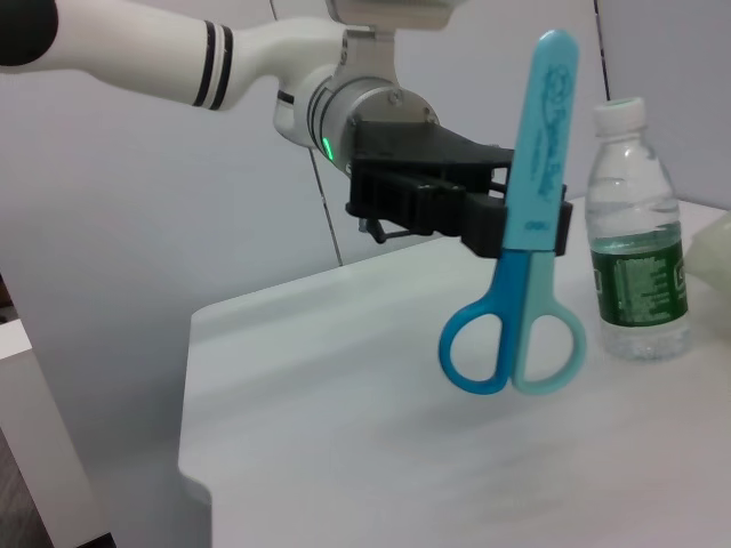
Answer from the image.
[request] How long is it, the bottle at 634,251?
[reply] ~18 centimeters
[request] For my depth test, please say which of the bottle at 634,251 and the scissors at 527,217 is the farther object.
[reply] The bottle
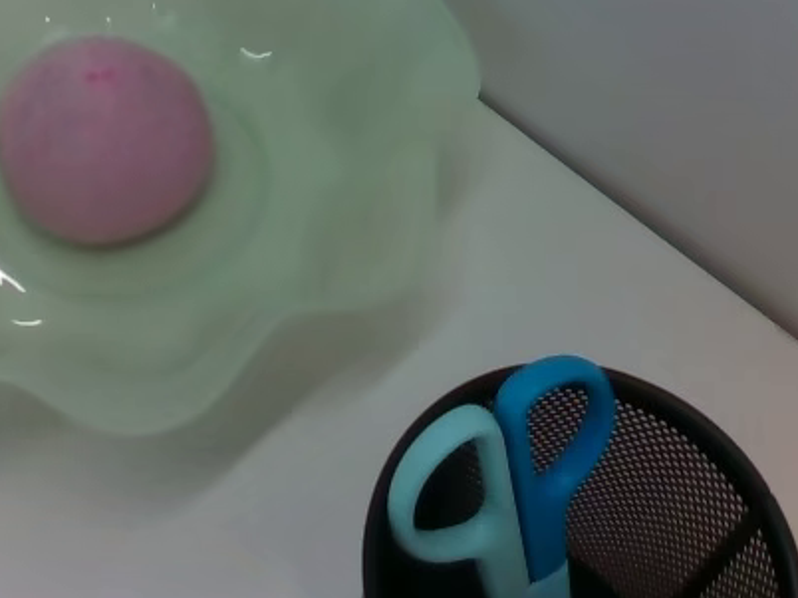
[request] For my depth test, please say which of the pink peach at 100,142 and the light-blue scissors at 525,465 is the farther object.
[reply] The pink peach
